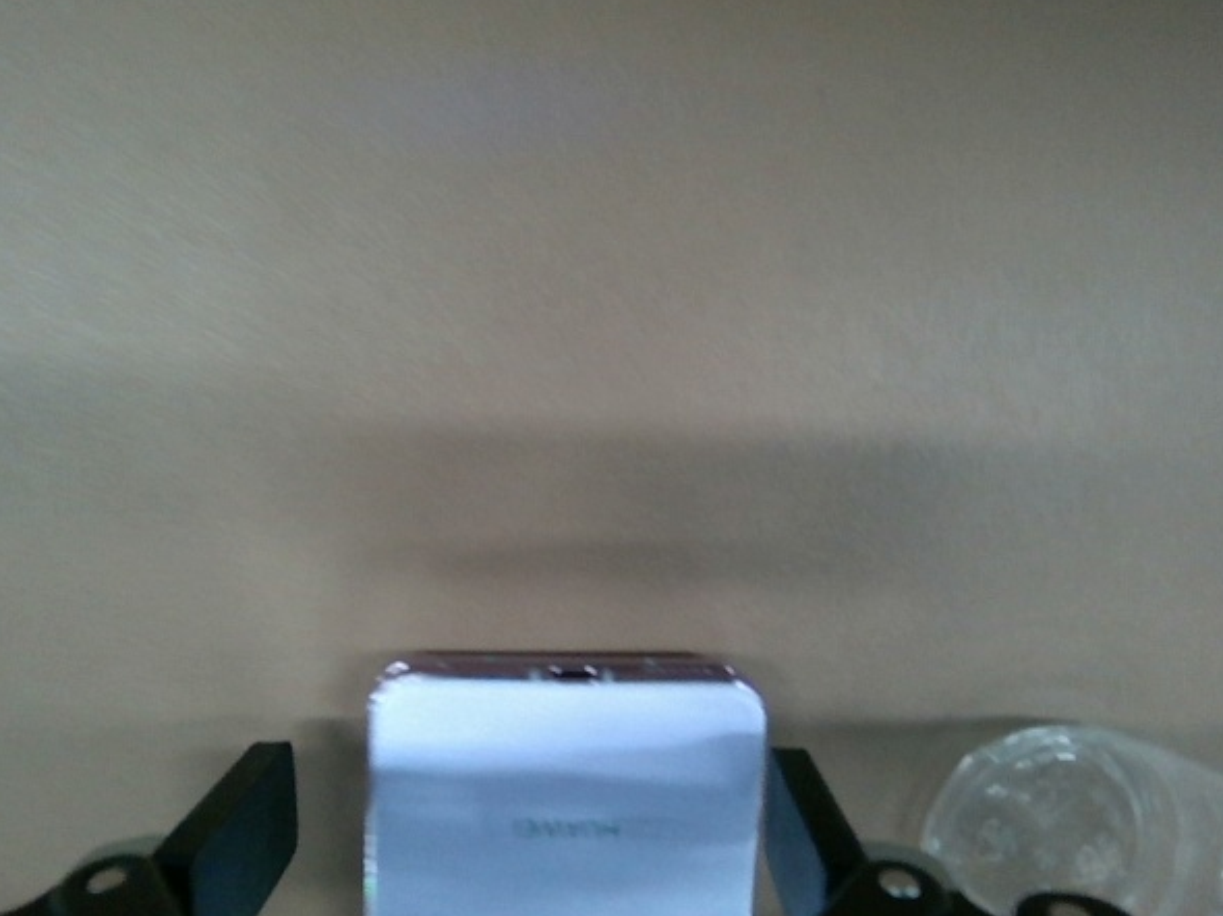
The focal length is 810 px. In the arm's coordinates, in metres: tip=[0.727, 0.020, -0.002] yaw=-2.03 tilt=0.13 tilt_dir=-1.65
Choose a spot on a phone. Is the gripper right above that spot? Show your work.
Phone: at (566, 817)
Going straight down, the gripper lands at: (539, 767)
Gap right in the image ≈ 0.004 m
Gap up in the image ≈ -0.004 m
Image right, in the arm's axes = (cos(yaw), sin(yaw)) = (cos(-2.03), sin(-2.03)) = (-0.443, -0.896)
Image up, in the arm's axes = (-sin(yaw), cos(yaw)) = (0.896, -0.443)
Move = gap right * image right + gap up * image up = 0.004 * (-0.443, -0.896) + (-0.004) * (0.896, -0.443) = (-0.005, -0.002) m
New position = tip + move = (0.727, 0.020) + (-0.005, -0.002) = (0.722, 0.018) m
Distance to move = sqrt((-0.005)^2 + (-0.002)^2) = 0.005 m
Lined up (within 0.02 m)? 0.005 < 0.02, so yes
